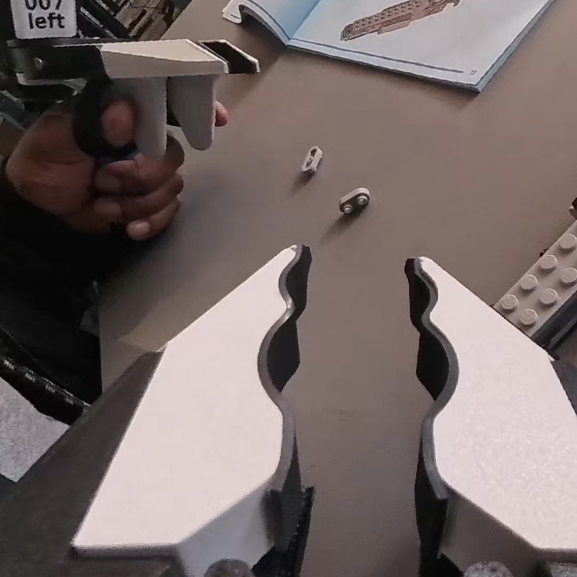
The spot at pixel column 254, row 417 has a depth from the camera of 8cm.
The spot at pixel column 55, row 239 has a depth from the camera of 37cm.
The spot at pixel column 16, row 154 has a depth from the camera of 34cm.
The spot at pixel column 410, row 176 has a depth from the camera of 22cm.
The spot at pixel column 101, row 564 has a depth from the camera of 6cm.
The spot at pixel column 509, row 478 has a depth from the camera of 7cm.
